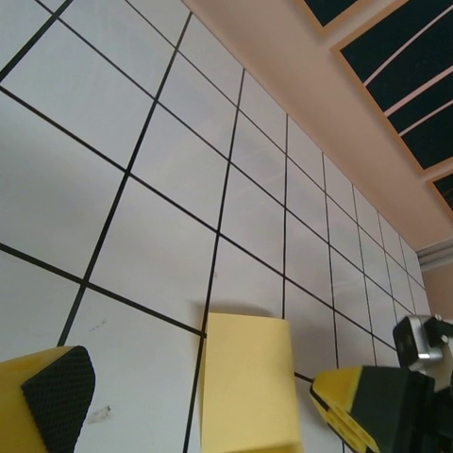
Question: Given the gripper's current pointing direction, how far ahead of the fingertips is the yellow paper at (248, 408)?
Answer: 4.8 in

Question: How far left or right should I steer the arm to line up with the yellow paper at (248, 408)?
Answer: left by 0.6 in

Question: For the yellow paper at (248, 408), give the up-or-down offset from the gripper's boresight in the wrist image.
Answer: down by 6.8 in

